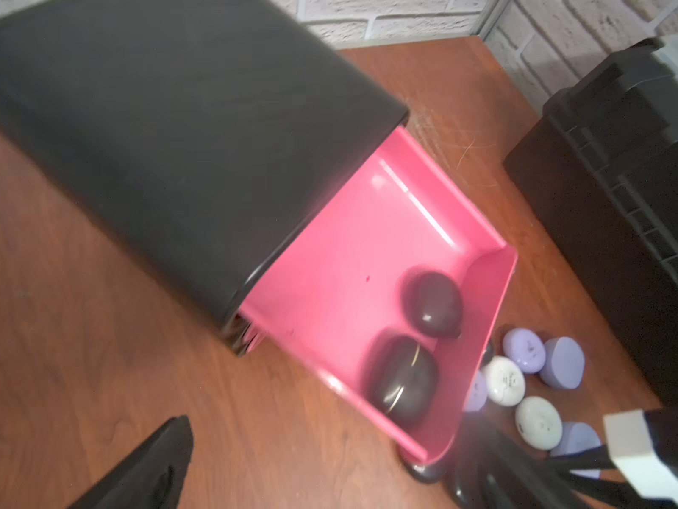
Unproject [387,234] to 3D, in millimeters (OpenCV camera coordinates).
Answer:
(38, -14, 231)

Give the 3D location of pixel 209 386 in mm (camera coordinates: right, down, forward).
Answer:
(-126, 120, 268)

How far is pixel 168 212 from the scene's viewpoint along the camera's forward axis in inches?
5.25

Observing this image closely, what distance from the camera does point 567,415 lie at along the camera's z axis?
0.344 meters

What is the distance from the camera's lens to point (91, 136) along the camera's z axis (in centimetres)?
13.6

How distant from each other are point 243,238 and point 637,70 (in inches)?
17.46

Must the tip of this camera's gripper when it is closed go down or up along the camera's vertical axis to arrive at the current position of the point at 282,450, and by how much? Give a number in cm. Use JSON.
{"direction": "down", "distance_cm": 12.1}

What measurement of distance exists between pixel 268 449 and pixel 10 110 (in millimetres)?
287

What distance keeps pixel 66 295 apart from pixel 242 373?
185 millimetres

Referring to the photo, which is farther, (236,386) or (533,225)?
(533,225)

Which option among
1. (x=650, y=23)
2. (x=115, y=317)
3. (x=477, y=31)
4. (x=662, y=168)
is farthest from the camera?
(x=477, y=31)

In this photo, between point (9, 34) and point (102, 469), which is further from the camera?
point (102, 469)

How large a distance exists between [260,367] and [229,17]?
0.894 feet

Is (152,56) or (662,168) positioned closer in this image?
(152,56)

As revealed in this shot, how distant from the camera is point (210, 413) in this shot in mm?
261

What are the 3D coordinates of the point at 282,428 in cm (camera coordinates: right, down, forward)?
(-5.5, 15.8, 27.1)

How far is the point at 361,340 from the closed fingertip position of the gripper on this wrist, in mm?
107

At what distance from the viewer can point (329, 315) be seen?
0.639 feet

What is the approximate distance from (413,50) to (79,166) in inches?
23.07

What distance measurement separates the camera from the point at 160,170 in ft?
0.453

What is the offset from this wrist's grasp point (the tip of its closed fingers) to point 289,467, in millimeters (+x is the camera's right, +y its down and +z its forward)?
(-43, 134, 167)

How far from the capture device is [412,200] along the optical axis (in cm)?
24.9

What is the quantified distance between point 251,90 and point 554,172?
0.420 metres

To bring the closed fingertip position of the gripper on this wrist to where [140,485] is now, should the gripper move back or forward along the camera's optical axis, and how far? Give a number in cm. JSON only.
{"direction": "back", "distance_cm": 2.7}

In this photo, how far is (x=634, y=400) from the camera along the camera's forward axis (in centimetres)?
37.6

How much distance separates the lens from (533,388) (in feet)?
1.139

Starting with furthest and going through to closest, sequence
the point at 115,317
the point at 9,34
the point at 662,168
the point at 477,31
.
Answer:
1. the point at 477,31
2. the point at 662,168
3. the point at 115,317
4. the point at 9,34
